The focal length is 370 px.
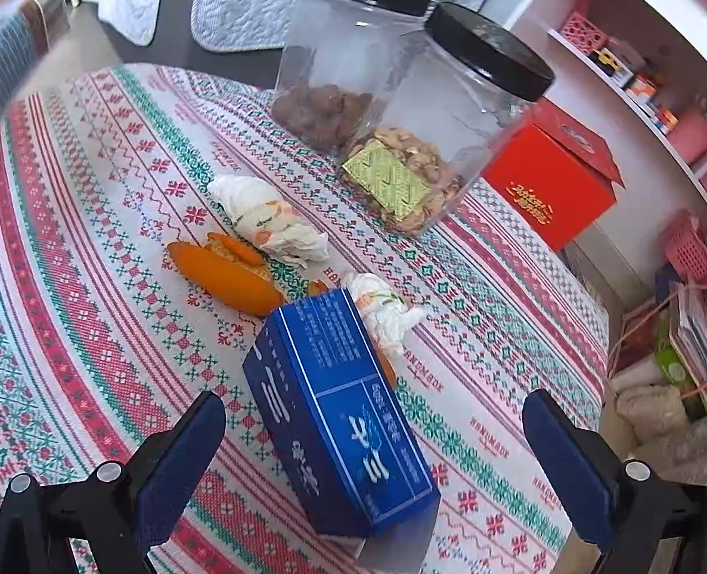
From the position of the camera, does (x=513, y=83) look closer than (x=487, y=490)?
Yes

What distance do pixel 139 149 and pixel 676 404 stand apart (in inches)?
38.04

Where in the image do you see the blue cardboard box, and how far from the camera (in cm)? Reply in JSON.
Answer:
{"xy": [340, 417], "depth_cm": 14.2}

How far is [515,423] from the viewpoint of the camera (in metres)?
0.234

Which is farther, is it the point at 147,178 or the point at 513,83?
the point at 147,178

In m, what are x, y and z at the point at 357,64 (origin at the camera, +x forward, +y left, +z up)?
(0.238, -0.001, 0.166)

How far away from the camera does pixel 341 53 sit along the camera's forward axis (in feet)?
0.767

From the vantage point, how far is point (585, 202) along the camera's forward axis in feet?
1.968

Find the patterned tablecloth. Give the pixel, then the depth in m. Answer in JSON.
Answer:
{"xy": [78, 321], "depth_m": 0.163}

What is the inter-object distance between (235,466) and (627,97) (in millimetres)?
927

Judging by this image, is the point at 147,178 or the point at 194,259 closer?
the point at 194,259

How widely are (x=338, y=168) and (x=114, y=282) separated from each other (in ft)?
0.633

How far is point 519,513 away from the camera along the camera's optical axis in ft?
0.645

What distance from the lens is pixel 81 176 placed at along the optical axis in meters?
0.204

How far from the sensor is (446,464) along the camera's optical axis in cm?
20.2

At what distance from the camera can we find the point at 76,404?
5.63 inches

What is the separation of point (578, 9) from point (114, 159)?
3.060 ft

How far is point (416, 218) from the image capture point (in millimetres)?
276

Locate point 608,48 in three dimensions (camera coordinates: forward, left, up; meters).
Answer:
(0.549, -0.571, 0.555)
